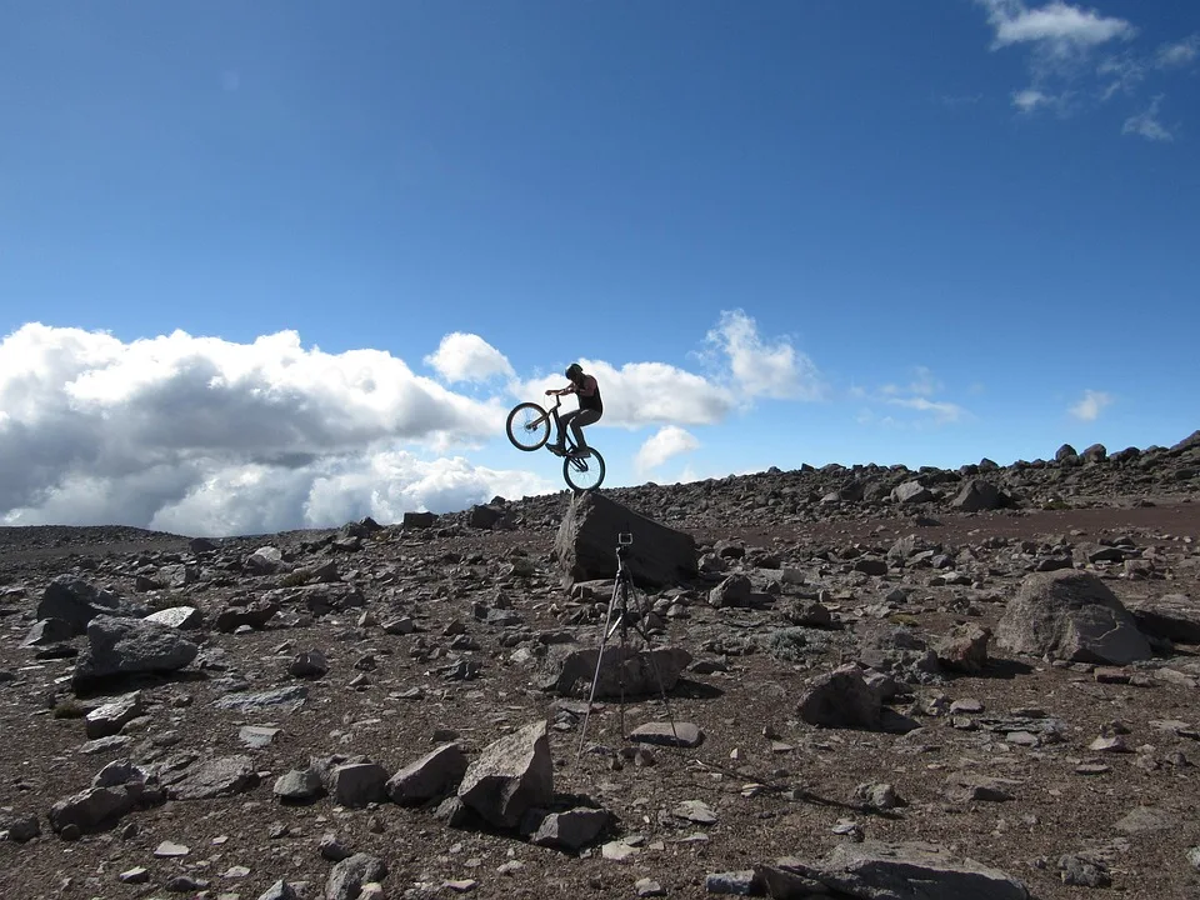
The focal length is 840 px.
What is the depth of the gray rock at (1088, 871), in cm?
489.5
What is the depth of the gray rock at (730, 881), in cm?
482.0
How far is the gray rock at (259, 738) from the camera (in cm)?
799.2
